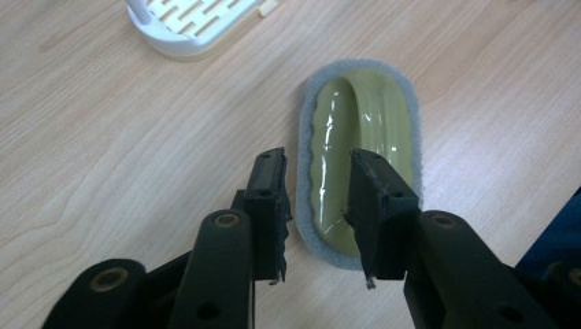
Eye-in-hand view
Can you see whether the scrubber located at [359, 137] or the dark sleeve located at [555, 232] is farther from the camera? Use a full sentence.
Of the scrubber located at [359, 137] and the dark sleeve located at [555, 232], the more remote from the camera is the dark sleeve.
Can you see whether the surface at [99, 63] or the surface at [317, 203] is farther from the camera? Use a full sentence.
Of the surface at [99, 63] and the surface at [317, 203], the more remote from the camera is the surface at [99, 63].
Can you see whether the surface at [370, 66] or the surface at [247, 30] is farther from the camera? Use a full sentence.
Of the surface at [370, 66] and the surface at [247, 30], the more remote from the camera is the surface at [247, 30].
